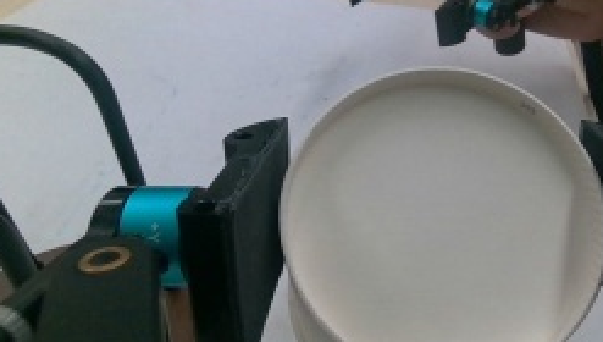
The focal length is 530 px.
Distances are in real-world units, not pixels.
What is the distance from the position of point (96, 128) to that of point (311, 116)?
0.141 meters

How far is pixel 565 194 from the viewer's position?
3.01 inches

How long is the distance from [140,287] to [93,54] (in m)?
0.425

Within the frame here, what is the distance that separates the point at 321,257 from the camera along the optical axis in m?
0.080

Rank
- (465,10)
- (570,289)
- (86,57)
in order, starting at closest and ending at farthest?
(570,289)
(86,57)
(465,10)

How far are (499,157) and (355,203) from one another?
23 millimetres

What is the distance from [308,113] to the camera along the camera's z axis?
0.381 meters

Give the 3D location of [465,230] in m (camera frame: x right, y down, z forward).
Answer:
(0.025, 0.009, 0.077)

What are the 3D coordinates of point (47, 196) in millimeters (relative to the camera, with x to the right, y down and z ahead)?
(-139, 14, 321)

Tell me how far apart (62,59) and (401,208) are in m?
0.142

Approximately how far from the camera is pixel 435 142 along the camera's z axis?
77 mm

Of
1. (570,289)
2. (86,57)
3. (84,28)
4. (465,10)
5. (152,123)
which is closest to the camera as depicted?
(570,289)

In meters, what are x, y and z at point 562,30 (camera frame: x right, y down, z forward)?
(0.187, -0.101, 0.353)

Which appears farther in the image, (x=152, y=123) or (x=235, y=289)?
(x=152, y=123)

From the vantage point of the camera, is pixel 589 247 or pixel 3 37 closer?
pixel 589 247

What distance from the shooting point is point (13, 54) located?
0.454 metres

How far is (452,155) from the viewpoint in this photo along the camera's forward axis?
0.077 metres

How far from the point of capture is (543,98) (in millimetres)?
392

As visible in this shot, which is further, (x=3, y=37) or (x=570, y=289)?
(x=3, y=37)

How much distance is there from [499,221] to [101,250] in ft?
0.184

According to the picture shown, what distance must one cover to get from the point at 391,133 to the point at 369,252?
1.8cm

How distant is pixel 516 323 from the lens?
2.94 inches

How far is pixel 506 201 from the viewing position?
77 mm
